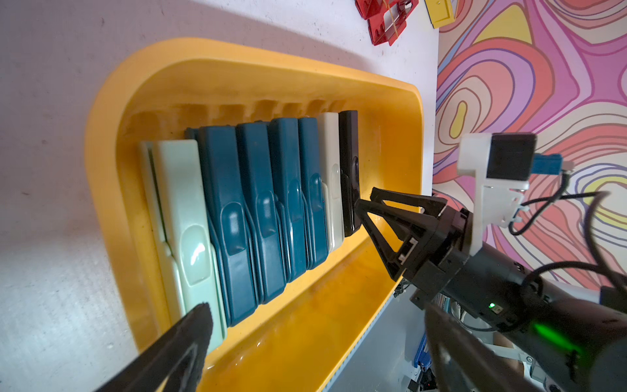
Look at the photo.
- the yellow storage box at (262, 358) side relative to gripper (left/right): left
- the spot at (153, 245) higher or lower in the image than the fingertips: higher
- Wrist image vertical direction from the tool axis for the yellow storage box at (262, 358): down
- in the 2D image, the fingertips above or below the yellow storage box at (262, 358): above
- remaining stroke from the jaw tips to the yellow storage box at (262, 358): 54 mm
